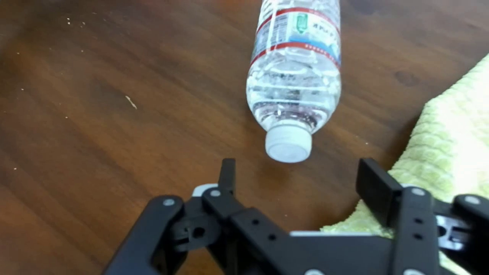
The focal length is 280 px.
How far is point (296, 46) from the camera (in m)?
0.17
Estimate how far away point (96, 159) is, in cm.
19.4
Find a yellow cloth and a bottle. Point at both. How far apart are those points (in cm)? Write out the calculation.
Yellow cloth: pixel (442, 164), depth ~ 16.3 cm
Bottle: pixel (294, 80), depth ~ 16.5 cm
Difference in the image plane ~ 9.8 cm
Depth difference = 16.5 - 16.3 = 0.2 cm
Distance = sqrt(difference in the image plane**2 + depth difference**2) = sqrt(9.8**2 + 0.2**2) = 9.8 cm
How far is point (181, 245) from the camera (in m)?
0.11
